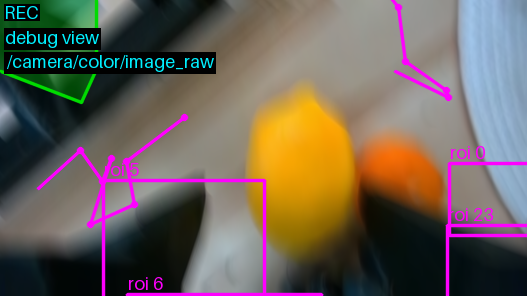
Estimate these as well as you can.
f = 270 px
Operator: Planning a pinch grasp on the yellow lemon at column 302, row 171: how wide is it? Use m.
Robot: 0.045
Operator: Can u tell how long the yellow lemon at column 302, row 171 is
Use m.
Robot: 0.069
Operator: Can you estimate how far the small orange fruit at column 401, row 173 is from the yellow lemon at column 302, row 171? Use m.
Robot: 0.047
